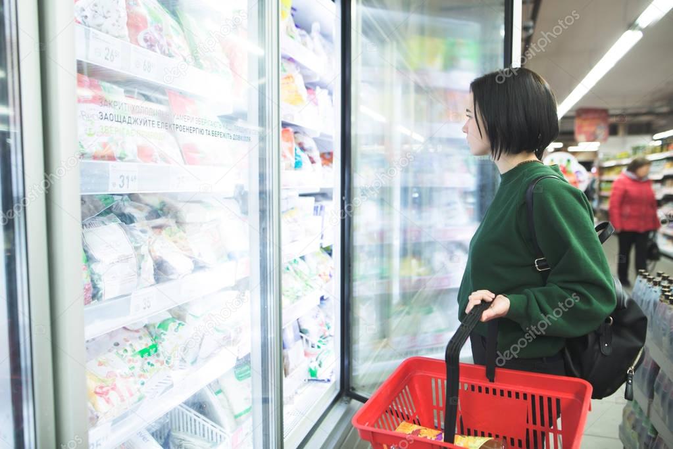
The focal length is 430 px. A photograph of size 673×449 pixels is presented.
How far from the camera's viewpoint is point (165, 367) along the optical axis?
4.64ft

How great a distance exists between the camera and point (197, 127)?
1.48 metres

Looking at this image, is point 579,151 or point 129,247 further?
point 579,151

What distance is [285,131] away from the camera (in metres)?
2.26

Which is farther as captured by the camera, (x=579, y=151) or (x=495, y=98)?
(x=579, y=151)

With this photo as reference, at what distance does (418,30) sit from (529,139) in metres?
1.67

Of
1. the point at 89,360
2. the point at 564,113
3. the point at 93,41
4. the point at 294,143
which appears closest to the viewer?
the point at 93,41

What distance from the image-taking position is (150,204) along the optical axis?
5.04 feet

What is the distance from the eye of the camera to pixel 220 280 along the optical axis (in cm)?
152

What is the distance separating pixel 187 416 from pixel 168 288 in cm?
60

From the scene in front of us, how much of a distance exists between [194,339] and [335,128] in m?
1.40

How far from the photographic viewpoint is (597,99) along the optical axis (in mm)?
8961

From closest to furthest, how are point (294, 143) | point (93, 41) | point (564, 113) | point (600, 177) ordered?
point (93, 41) < point (294, 143) < point (564, 113) < point (600, 177)

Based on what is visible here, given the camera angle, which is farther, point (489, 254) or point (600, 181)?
point (600, 181)

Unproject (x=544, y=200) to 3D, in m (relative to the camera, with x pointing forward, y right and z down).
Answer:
(1.02, 0.49, -0.06)

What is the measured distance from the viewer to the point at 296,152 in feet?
7.57

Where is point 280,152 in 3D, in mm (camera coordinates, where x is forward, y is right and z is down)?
(1676, -217, -281)

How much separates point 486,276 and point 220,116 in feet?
3.57

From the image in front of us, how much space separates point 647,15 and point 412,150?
4336mm

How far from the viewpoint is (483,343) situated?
122 cm

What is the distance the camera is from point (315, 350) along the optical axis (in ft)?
8.49

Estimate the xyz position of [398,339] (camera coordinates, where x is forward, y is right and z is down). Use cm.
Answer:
(276, 40, 74)

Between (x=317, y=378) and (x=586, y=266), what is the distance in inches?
75.6
